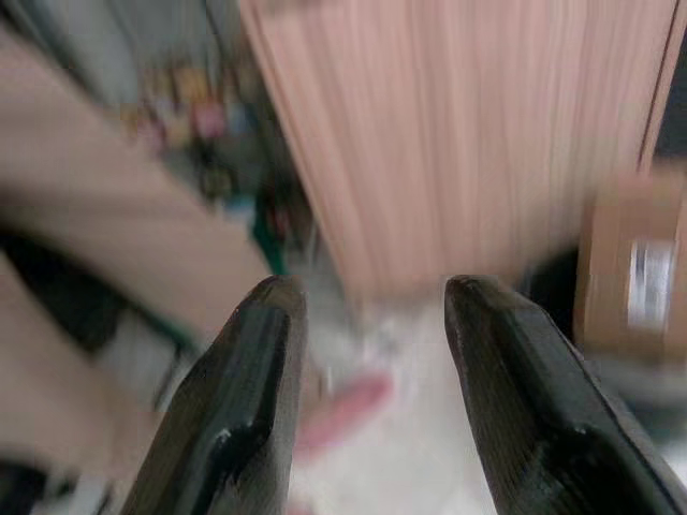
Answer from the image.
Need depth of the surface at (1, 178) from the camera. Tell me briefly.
About 0.377 metres from the camera.
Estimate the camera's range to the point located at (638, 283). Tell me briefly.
Depth: 0.603 metres.
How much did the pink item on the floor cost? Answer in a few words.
Can't tell from the photo.
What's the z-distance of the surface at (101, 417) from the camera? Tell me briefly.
About 0.491 metres.
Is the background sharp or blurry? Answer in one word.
Blurry
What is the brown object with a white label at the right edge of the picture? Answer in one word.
Box
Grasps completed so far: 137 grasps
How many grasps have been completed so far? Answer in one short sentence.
137 grasps have been completed so far.
